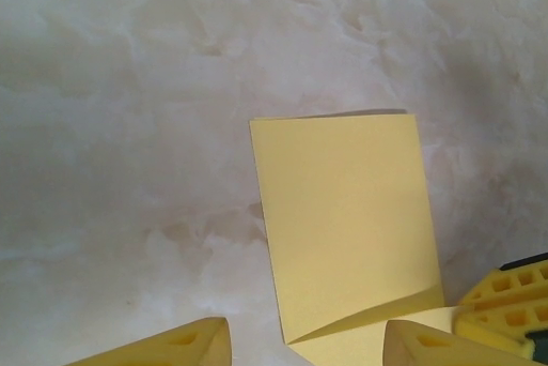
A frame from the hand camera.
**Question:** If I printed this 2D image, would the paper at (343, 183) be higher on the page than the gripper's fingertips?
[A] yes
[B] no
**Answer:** [A] yes

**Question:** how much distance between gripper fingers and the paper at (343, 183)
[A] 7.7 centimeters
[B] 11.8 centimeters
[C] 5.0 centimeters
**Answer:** [B] 11.8 centimeters

